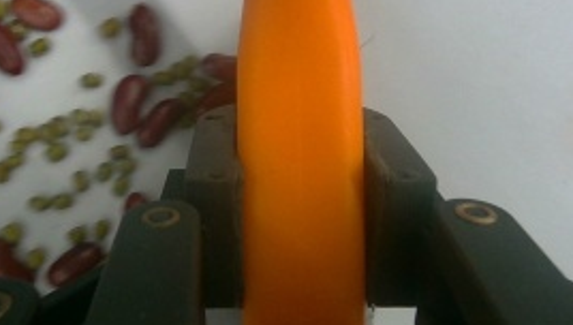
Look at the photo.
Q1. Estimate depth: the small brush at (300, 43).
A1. about 6.8 centimeters

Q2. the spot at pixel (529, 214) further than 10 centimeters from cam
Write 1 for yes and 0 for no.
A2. 1

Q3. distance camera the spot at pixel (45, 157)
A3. about 11.6 centimeters

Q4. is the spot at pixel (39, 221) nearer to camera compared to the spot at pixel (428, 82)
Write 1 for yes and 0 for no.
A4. 1

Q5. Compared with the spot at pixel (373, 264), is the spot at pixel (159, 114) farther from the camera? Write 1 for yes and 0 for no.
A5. 1

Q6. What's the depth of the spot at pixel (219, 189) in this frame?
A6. about 6.6 centimeters

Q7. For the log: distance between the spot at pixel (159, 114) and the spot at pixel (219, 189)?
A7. about 6.6 centimeters

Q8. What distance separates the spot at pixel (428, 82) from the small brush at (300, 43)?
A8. about 10.5 centimeters

